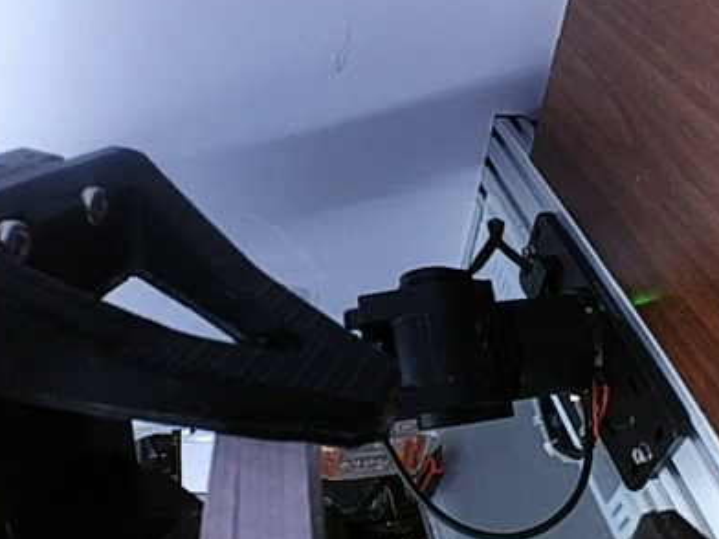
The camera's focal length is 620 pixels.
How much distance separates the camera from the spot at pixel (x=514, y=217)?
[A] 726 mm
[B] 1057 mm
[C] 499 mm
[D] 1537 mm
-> [C]
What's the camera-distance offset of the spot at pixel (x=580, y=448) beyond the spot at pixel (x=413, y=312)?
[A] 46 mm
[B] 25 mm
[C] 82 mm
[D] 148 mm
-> [C]
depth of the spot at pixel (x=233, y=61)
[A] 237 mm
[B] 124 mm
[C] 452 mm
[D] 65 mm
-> [C]
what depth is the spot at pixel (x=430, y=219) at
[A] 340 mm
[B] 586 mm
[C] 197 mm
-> [B]
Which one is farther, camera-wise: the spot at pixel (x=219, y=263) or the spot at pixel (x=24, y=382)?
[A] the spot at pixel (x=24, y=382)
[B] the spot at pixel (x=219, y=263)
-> [B]
